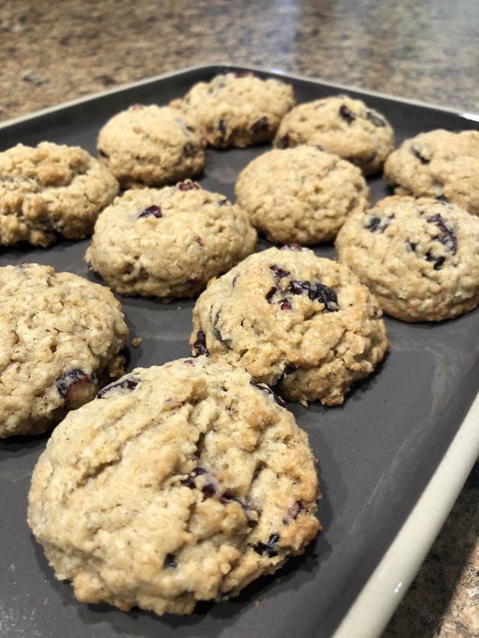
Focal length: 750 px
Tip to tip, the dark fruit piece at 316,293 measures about 0.017 m.
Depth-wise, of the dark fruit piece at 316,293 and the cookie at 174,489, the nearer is the cookie.
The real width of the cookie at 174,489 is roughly 0.073 m.
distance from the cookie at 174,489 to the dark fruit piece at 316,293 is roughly 0.085 m
